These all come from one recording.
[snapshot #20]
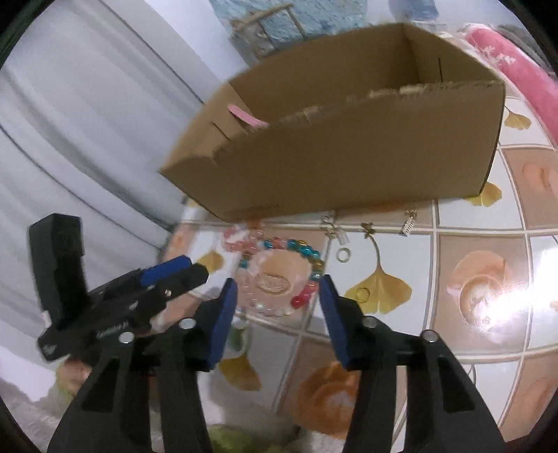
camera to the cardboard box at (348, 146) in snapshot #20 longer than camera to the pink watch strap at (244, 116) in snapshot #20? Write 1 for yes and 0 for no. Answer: 0
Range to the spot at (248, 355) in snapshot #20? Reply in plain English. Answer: 17.0 cm from the camera.
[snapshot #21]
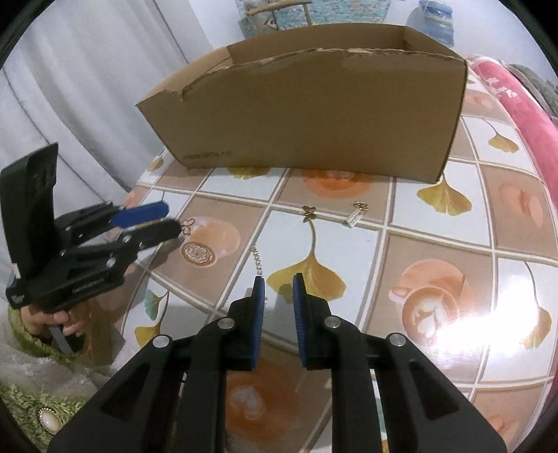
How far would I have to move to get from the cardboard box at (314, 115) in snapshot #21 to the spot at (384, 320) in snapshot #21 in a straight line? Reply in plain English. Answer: I'd say 14.6 cm.
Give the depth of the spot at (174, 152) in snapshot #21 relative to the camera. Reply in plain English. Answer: The spot at (174, 152) in snapshot #21 sits about 23.3 cm away.
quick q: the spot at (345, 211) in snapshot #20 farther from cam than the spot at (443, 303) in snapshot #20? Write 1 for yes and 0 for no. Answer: 1
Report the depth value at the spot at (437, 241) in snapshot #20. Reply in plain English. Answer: 13.6 cm or so.
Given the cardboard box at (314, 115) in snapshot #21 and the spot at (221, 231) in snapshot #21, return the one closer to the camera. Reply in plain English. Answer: The cardboard box at (314, 115) in snapshot #21 is closest.
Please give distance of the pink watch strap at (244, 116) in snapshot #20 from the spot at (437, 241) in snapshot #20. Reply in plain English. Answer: Just about 30.5 cm.
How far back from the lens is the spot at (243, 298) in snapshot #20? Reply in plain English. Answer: Around 20.4 cm.
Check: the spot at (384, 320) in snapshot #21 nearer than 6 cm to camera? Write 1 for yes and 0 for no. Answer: 0
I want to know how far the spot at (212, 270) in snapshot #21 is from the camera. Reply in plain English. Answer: Close to 16.5 cm.
